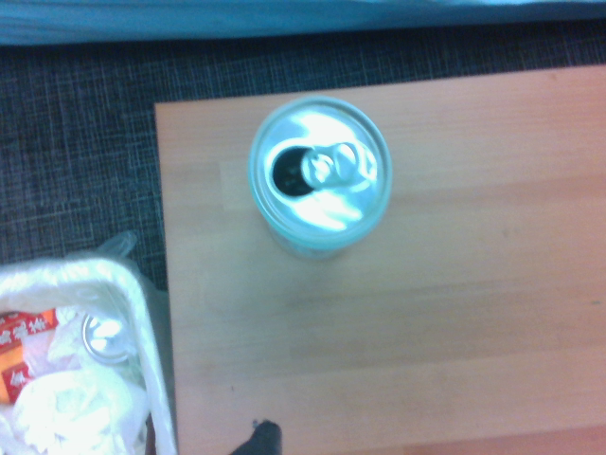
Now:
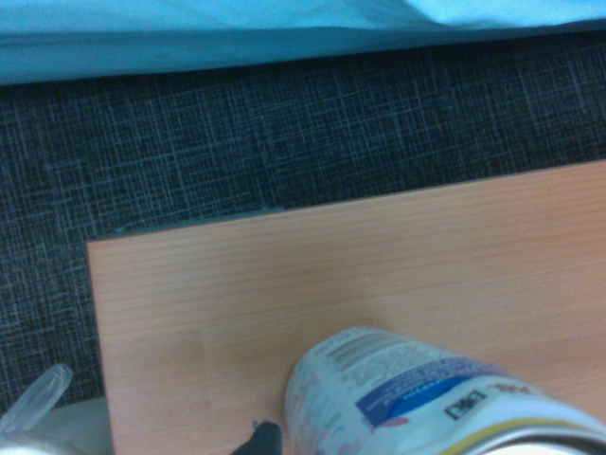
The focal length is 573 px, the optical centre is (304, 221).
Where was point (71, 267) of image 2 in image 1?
[137, 198]
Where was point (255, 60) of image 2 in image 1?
[289, 30]
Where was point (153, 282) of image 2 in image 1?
[194, 132]
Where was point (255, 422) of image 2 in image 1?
[249, 221]
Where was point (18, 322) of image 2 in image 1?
[92, 238]
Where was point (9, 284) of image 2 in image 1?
[88, 207]
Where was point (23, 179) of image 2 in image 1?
[104, 124]
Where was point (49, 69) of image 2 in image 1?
[133, 29]
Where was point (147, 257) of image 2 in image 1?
[191, 117]
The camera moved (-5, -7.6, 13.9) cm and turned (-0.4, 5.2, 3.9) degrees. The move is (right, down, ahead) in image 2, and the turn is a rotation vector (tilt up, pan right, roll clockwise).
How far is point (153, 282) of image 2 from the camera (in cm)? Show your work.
Same point in image 1: (194, 132)
Lens distortion: small
Without the rotation = (194, 132) rotated by (0.4, -5.2, -3.9) degrees = (133, 136)
Parallax in y = 136 − 282 = -146 px
Pixels from centre = 136 − 221 = -85 px
Depth = (focal length × move down − pixels from centre × move ahead) ÷ parallax = (573 × (-7.6) − (-85) × 13.9) ÷ (-146) = (-4354.8 − (-1181.5)) ÷ (-146) = -3173.3 ÷ (-146) = 21.7 cm
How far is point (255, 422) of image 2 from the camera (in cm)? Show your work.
Same point in image 1: (249, 221)
Lens distortion: small
Without the rotation = (249, 221) rotated by (0.4, -5.2, -3.9) degrees = (196, 223)
Parallax in y = 223 − 422 = -199 px
Pixels from centre = 223 − 221 = 2 px
Depth = (focal length × move down − pixels from centre × move ahead) ÷ parallax = (573 × (-7.6) − 2 × 13.9) ÷ (-199) = (-4354.8 − 27.8) ÷ (-199) = -4382.6 ÷ (-199) = 22.0 cm
